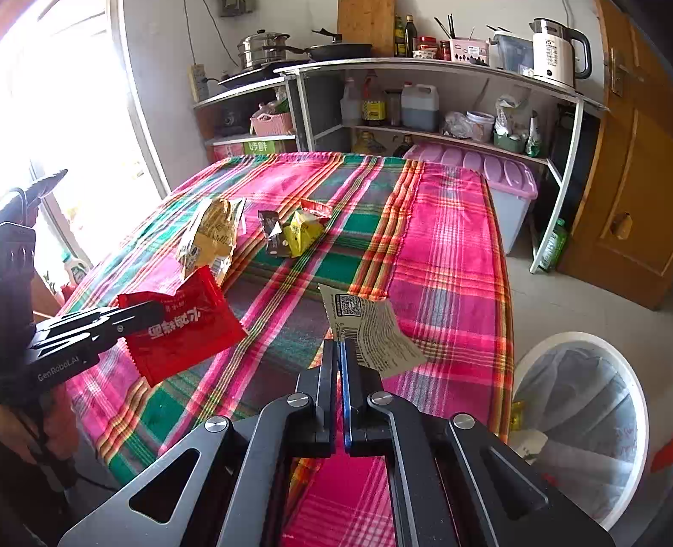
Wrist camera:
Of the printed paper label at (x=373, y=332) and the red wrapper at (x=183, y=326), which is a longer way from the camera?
the red wrapper
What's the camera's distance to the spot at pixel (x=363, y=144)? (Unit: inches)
48 in
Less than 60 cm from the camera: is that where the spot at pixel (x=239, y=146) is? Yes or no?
no
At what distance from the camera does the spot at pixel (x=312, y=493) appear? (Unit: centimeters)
11 cm
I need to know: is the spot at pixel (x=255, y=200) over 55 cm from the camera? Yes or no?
no
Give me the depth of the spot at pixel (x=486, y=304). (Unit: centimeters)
19 cm
